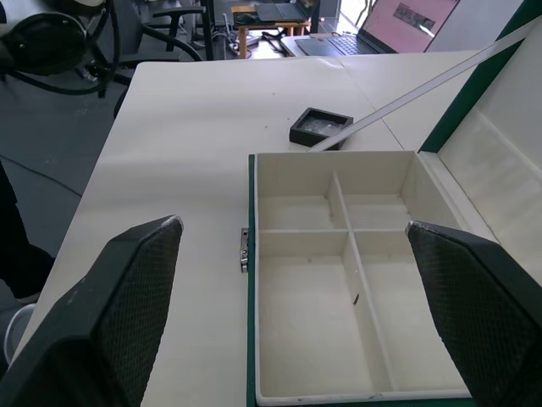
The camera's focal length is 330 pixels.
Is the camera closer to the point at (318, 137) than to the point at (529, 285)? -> no
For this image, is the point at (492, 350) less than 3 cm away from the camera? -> no
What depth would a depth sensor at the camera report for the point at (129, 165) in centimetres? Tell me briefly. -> The point at (129, 165) sits 40.8 cm from the camera.
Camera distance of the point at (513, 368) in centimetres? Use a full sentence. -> Relative to the camera, the point at (513, 368) sits at a depth of 6.1 cm.
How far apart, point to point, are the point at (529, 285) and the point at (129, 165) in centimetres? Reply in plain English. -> Straight-line distance, the point at (529, 285) to the point at (129, 165): 41.5 cm.
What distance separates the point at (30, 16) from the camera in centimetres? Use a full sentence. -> The distance between the camera and the point at (30, 16) comes out to 26.9 cm.
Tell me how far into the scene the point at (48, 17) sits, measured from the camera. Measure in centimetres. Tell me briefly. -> The depth of the point at (48, 17) is 27.4 cm.
